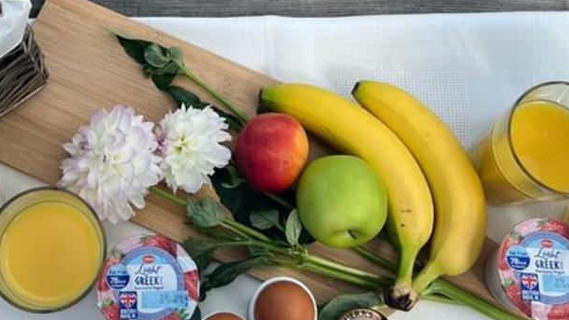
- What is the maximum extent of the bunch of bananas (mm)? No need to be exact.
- approximately 176 mm
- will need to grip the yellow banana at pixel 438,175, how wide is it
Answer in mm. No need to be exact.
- approximately 33 mm
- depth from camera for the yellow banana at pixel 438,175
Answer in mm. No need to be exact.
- approximately 727 mm
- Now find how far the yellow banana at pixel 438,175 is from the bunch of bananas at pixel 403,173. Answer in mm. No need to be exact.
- approximately 31 mm
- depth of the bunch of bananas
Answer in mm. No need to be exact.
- approximately 715 mm
